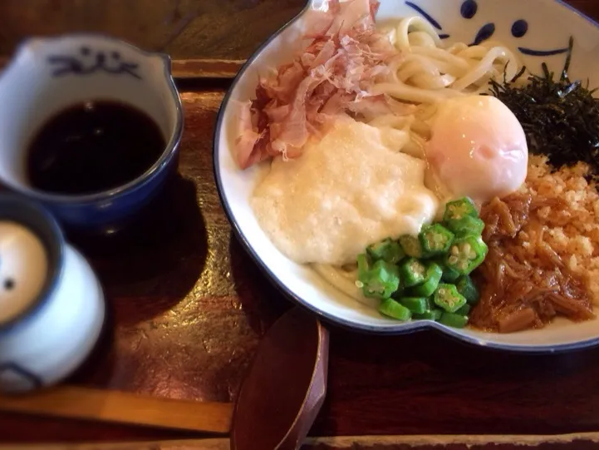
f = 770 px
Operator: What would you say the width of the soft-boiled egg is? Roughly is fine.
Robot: 5 cm
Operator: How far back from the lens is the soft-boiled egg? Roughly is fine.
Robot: 36 cm
